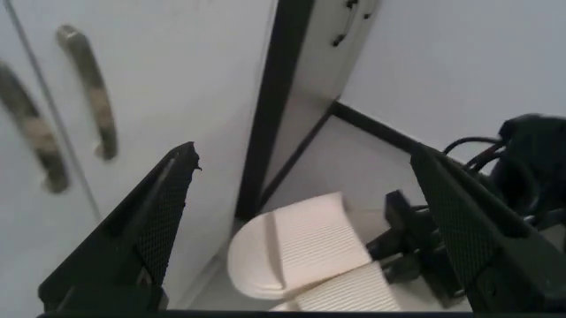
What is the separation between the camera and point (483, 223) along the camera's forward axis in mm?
82

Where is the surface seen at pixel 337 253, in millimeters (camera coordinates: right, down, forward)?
(57, 90, 284)

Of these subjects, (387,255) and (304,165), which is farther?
(304,165)

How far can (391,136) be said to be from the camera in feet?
3.997

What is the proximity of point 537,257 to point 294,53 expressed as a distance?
55.2cm

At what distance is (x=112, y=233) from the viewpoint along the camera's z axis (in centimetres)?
7.9

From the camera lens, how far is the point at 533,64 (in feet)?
2.838

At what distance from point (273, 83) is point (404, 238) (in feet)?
1.338

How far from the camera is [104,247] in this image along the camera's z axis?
7.4 cm

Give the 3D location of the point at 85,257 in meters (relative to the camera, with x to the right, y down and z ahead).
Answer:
(-0.048, 0.024, 0.071)

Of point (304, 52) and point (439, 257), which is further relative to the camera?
point (304, 52)

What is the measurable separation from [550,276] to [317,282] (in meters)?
0.226

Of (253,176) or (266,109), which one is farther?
(253,176)

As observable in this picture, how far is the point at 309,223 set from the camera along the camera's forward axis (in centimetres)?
31.0

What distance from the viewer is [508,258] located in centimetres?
7.2

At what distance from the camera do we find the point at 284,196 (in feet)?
3.769

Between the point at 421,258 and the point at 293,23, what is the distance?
1.480ft

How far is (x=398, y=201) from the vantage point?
278 mm

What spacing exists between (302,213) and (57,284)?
10.54 inches

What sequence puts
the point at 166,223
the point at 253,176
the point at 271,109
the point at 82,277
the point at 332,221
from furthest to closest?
the point at 253,176
the point at 271,109
the point at 332,221
the point at 166,223
the point at 82,277

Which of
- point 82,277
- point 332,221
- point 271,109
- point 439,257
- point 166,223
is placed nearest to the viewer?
point 82,277

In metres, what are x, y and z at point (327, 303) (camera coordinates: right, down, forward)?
(0.043, 0.128, 0.259)

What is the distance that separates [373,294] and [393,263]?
37mm
